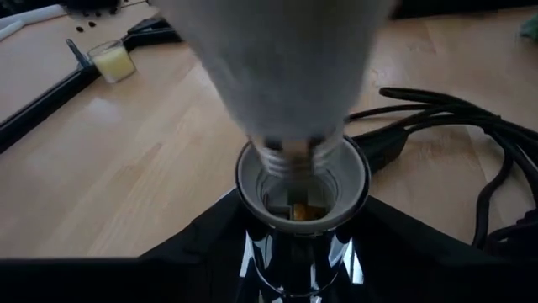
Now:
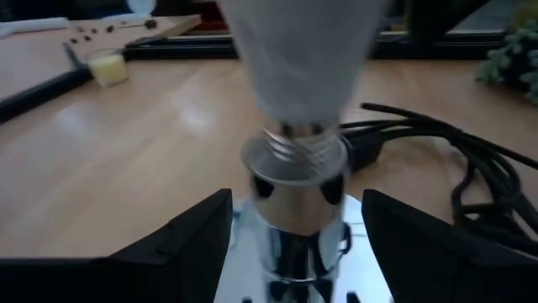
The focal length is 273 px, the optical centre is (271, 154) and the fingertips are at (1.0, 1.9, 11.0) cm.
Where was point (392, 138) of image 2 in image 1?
[416, 130]
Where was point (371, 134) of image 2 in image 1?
[391, 132]
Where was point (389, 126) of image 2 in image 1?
[413, 119]
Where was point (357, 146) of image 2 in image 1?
[375, 147]
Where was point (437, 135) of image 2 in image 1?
[470, 124]
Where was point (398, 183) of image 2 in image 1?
[422, 182]
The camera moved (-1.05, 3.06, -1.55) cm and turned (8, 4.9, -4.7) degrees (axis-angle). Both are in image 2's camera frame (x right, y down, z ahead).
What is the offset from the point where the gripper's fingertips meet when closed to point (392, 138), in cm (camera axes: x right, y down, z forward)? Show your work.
Same point in image 1: (416, 130)
Lens distortion: small
With the camera's turn undone = (416, 130) rotated by (-8, -4.9, 4.7) degrees = (387, 179)
Parallax in y = 179 - 138 = 41 px
Pixels from centre = 179 - 154 = 25 px
Depth = (focal length · move down - pixels from centre · move ahead) / parallax = (273 · 3.06 - 25 · (-1.55)) / 41 = (835.38 - (-38.75)) / 41 = 874.13 / 41 = 21.3 cm
Right of the camera = (x - centre x) · depth / focal length = (392 - 271) · 21.3 / 273 = 9.4 cm
Down from the camera = (y - centre y) · depth / focal length = (138 - 154) · 21.3 / 273 = -1.2 cm
Offset = (right, down, depth) - fingertips = (9.4, -1.2, 21.3) - (1.0, 1.9, 11.0) = (8.4, -3.1, 10.3) cm
Between the fingers? no
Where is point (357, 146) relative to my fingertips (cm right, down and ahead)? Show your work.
Same point in image 1: (375, 147)
Lens distortion: small
With the camera's turn undone = (375, 147) rotated by (-8, -4.9, 4.7) degrees = (348, 192)
Parallax in y = 192 - 146 = 46 px
Pixels from centre = 192 - 154 = 38 px
Depth = (focal length · move down - pixels from centre · move ahead) / parallax = (273 · 3.06 - 38 · (-1.55)) / 46 = (835.38 - (-58.9)) / 46 = 894.28 / 46 = 19.4 cm
Right of the camera = (x - centre x) · depth / focal length = (357 - 271) · 19.4 / 273 = 6.1 cm
Down from the camera = (y - centre y) · depth / focal length = (146 - 154) · 19.4 / 273 = -0.6 cm
Offset = (right, down, depth) - fingertips = (6.1, -0.6, 19.4) - (1.0, 1.9, 11.0) = (5.1, -2.5, 8.4) cm
Between the fingers? no
